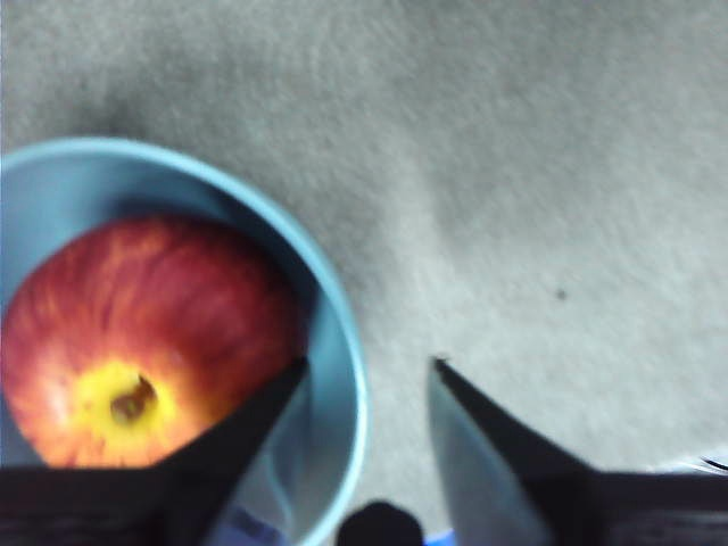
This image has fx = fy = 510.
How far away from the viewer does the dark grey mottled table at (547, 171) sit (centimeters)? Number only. 16.2
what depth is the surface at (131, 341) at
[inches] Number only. 4.5
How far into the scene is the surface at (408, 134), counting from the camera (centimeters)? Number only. 16.4
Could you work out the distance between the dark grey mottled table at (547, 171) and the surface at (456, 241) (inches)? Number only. 1.4
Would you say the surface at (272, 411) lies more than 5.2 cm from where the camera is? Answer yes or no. Yes
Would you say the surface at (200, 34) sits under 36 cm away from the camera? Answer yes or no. Yes
